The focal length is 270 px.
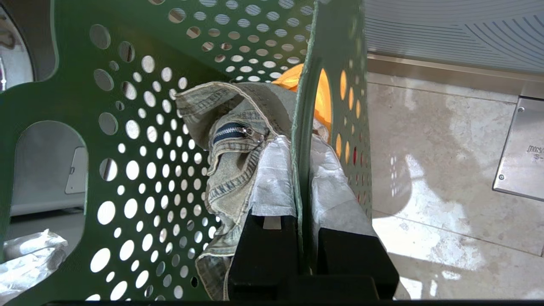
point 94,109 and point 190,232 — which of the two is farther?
point 190,232

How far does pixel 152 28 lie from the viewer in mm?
233

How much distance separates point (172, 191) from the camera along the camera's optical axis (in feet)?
0.909

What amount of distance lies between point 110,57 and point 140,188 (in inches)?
4.45

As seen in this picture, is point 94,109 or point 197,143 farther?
point 197,143

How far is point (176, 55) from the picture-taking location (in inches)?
10.46

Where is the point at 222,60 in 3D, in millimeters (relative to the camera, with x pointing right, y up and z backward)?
(-58, 104, -298)

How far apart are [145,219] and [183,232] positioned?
51mm

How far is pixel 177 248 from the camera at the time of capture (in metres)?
0.278

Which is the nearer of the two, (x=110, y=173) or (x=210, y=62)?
(x=110, y=173)

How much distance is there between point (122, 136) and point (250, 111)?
5.04 inches

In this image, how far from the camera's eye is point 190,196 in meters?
0.301

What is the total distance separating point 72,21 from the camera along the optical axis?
7.34 inches

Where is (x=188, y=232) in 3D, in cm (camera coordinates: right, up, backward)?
(-9.4, -8.5, -29.5)

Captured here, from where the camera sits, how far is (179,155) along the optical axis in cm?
28.7

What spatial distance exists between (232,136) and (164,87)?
8.4cm

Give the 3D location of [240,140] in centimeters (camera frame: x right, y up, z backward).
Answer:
(-3.7, 1.6, -29.5)

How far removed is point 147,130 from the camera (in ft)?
0.822

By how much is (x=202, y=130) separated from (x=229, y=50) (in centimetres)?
9.2

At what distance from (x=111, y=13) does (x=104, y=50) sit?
0.096 ft

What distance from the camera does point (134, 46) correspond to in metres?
0.230
